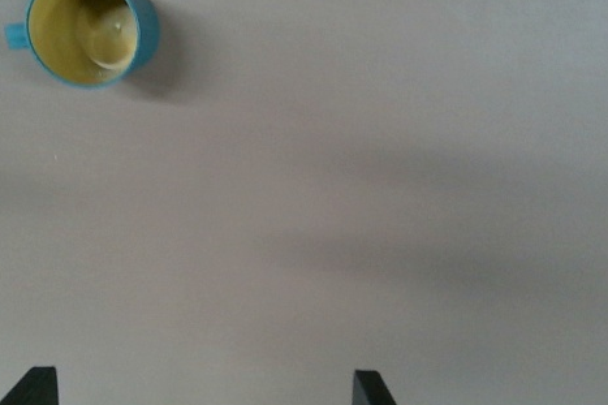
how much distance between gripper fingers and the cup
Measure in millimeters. roughly 370 mm
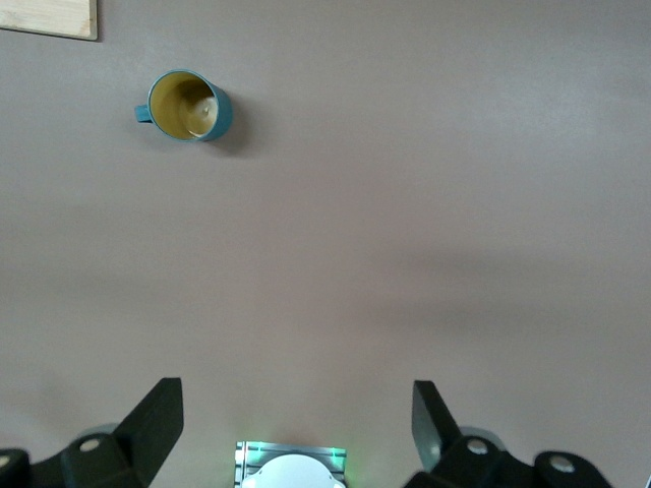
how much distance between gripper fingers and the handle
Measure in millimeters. roughly 430 mm
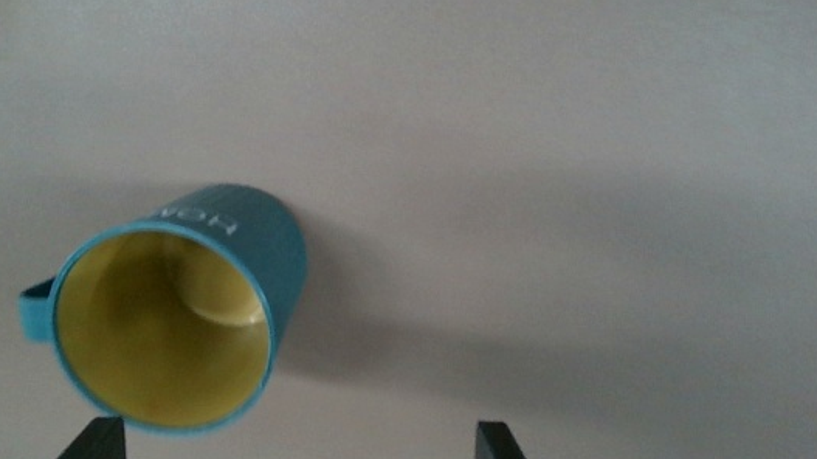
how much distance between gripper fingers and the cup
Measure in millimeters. roughly 147 mm
